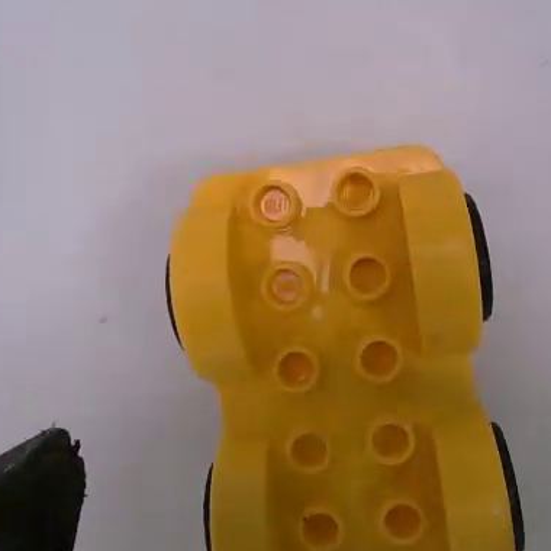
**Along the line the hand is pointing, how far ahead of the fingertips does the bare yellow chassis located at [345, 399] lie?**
Looks like 1.5 cm.

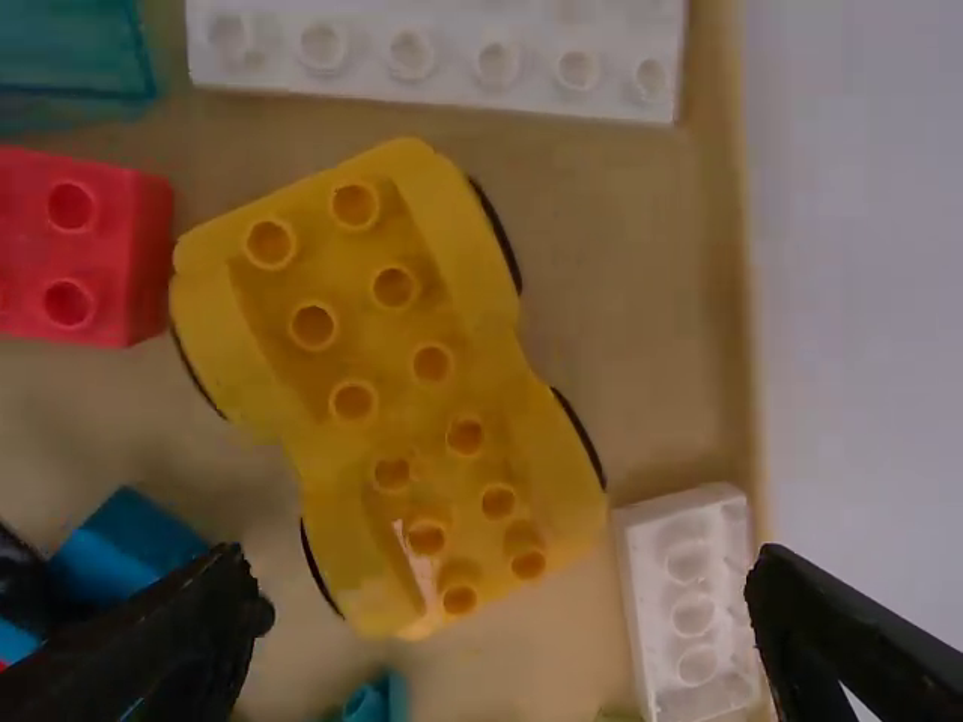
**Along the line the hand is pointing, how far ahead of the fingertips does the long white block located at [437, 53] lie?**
Looks like 6.1 cm.

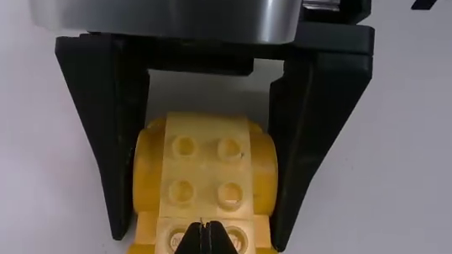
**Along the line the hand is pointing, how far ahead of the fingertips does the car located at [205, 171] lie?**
Looks like 2.6 cm.

